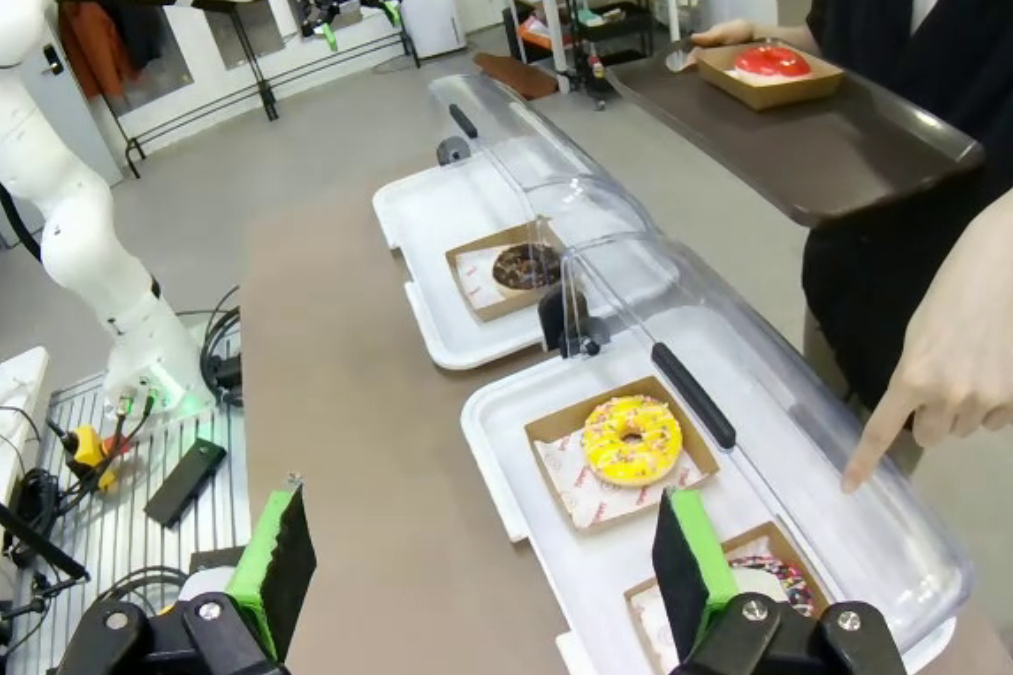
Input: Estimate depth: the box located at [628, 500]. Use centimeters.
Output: around 55.0 cm
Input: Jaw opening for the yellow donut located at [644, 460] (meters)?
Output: around 0.093 m
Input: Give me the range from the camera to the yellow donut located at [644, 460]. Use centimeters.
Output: around 55.1 cm
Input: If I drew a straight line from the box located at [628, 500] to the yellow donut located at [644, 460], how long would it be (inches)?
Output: around 1.6 in
